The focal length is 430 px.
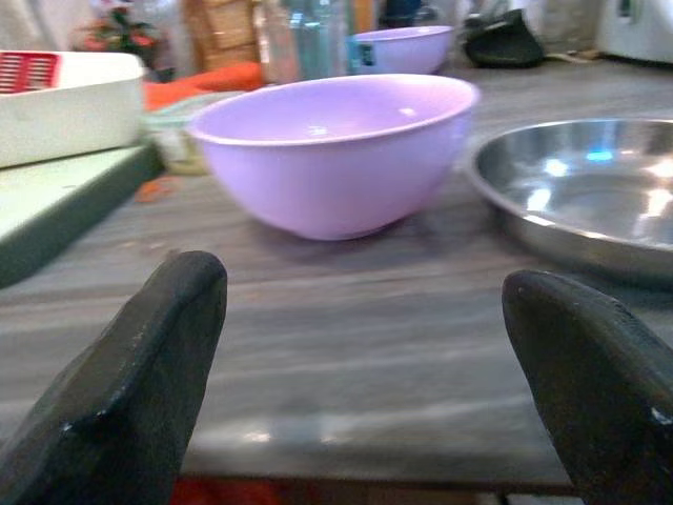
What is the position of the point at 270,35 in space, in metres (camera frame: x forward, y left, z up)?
(0.431, 0.070, 0.218)

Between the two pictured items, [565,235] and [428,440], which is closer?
[428,440]

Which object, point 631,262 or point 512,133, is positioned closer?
point 631,262

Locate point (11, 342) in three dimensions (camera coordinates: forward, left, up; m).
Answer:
(0.182, 0.141, -0.039)

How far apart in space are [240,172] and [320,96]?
0.108 metres

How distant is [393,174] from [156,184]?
222mm

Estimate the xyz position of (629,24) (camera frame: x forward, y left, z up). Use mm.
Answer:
(514, -348, 273)

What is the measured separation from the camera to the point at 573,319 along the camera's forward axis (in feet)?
0.242

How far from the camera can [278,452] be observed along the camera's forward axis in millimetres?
127

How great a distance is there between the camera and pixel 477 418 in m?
0.128

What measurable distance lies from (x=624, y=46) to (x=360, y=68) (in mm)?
327

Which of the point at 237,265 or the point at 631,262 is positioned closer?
the point at 631,262

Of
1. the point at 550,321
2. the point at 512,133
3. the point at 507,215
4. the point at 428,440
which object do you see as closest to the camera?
the point at 550,321

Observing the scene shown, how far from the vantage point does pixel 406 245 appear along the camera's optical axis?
207 mm

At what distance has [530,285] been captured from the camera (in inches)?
3.50

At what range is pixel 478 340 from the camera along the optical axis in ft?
0.505

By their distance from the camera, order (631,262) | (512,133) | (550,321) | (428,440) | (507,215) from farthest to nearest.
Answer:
1. (512,133)
2. (507,215)
3. (631,262)
4. (428,440)
5. (550,321)

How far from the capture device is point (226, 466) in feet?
0.411

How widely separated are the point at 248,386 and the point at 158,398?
0.087 m

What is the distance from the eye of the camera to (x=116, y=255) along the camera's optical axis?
24.0 centimetres

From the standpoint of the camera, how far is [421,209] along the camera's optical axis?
234 mm

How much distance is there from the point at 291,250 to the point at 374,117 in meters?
0.109

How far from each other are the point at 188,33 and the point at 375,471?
70.8 cm
